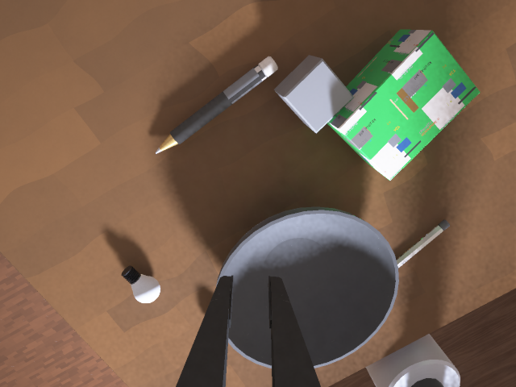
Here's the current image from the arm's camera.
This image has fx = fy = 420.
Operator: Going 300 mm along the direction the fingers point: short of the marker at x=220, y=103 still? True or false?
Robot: false
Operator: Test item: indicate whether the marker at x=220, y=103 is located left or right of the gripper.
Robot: left
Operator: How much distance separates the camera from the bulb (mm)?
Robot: about 370 mm
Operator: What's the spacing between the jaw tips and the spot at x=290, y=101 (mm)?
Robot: about 189 mm
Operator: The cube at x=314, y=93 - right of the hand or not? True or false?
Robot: true
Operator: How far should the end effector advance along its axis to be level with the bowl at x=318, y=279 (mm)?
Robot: about 184 mm
